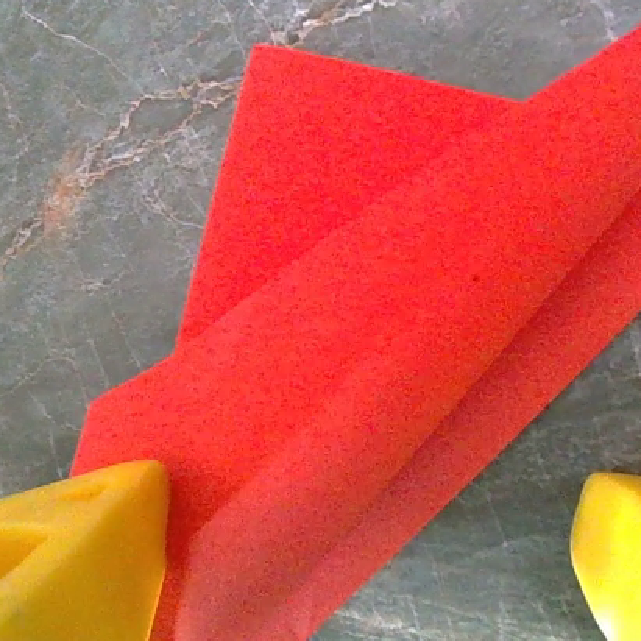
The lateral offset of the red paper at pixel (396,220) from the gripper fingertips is 0.2 centimetres to the right.
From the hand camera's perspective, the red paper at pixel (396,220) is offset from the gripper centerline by 3.8 centimetres up.
